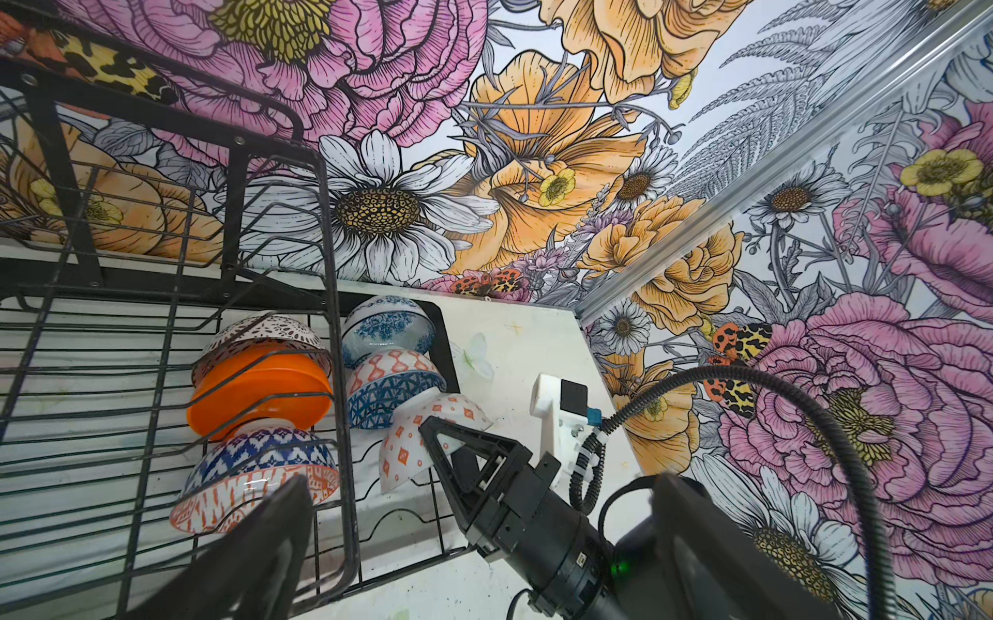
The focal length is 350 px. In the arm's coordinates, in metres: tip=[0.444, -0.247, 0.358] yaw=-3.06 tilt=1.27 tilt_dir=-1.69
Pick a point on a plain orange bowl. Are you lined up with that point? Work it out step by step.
Plain orange bowl: pixel (287, 373)
Going straight down, the gripper lands at: (364, 557)
Offset right in the picture ≈ -0.055 m
Offset up in the picture ≈ 0.142 m
Picture right, in the arm's axes = (cos(yaw), sin(yaw)) = (cos(-3.06), sin(-3.06)) = (-0.997, -0.082)
Picture up, in the arm's axes = (-sin(yaw), cos(yaw)) = (0.082, -0.997)
Move = offset right × picture right + offset up × picture up = -0.055 × (-0.997, -0.082) + 0.142 × (0.082, -0.997) = (0.066, -0.137) m
Goal = tip + move = (0.444, -0.247) + (0.066, -0.137) = (0.510, -0.384) m
Length of the move = √(0.066² + (-0.137)²) = 0.152 m
Lined up (within 0.02 m)? 0.152 ≥ 0.02, so no
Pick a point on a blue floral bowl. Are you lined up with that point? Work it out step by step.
Blue floral bowl: pixel (394, 332)
Going straight down, the gripper lands at: (364, 557)
Offset right in the picture ≈ 0.050 m
Offset up in the picture ≈ 0.271 m
Picture right, in the arm's axes = (cos(yaw), sin(yaw)) = (cos(-3.06), sin(-3.06)) = (-0.997, -0.082)
Picture up, in the arm's axes = (-sin(yaw), cos(yaw)) = (0.082, -0.997)
Move = offset right × picture right + offset up × picture up = 0.050 × (-0.997, -0.082) + 0.271 × (0.082, -0.997) = (-0.028, -0.274) m
Goal = tip + move = (0.444, -0.247) + (-0.028, -0.274) = (0.416, -0.521) m
Length of the move = √((-0.028)² + (-0.274)²) = 0.275 m
Lined up (within 0.02 m)? 0.275 ≥ 0.02, so no
